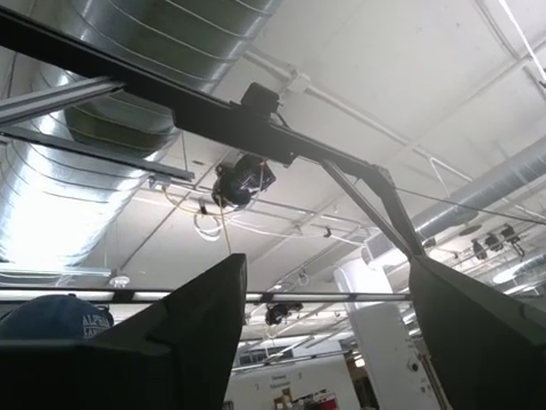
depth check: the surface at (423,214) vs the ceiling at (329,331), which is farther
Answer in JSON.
{"result": "ceiling at (329,331)"}
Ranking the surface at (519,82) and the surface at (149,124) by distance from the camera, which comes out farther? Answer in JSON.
{"result": "surface at (519,82)"}
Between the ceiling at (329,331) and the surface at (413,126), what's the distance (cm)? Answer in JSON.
{"result_cm": 394}
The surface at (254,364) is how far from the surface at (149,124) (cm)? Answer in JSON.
{"result_cm": 484}
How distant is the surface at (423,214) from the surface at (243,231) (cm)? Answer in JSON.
{"result_cm": 186}
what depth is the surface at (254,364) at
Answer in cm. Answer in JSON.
{"result_cm": 566}
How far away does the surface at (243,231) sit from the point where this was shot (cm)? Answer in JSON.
{"result_cm": 370}
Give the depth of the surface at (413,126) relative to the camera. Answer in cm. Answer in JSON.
{"result_cm": 297}
